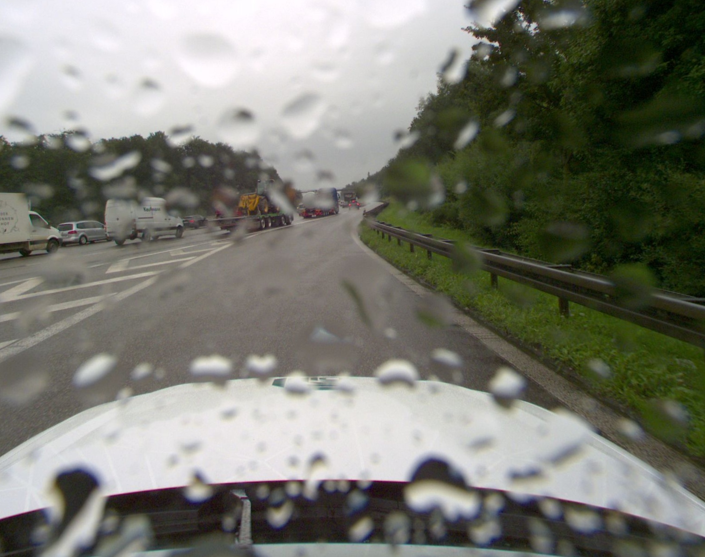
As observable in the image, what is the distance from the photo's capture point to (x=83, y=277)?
10641 millimetres

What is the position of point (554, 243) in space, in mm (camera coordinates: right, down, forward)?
(6180, -1157, 14773)

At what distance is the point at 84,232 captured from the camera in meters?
29.5

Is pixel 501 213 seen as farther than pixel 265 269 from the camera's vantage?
Yes

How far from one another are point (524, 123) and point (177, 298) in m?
14.2

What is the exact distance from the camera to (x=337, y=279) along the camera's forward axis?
9420 millimetres

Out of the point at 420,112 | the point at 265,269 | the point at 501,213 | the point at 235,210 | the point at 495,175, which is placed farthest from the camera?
the point at 420,112

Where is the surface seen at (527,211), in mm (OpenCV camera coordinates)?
(6042, -2369, 16338)

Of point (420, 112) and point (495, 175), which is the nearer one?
point (495, 175)

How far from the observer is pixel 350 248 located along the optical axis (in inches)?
649

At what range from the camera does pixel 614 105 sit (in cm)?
1160

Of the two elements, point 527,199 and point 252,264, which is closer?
point 252,264

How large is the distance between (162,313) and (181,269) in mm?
5100

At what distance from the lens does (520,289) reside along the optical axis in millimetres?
7670

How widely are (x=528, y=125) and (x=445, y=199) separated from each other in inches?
253

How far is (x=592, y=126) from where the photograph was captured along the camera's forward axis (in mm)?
11024

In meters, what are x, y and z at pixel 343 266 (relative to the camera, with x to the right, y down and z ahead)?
(-0.27, -0.31, 11.39)

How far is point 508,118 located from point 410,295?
1255cm

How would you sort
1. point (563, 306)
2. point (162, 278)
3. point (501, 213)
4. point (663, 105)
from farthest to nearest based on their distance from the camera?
point (501, 213), point (162, 278), point (663, 105), point (563, 306)

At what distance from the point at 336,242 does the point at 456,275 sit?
1069 centimetres

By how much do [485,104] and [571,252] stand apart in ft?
21.5

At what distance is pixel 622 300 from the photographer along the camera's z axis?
4325 mm

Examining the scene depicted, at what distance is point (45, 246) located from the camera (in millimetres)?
21631
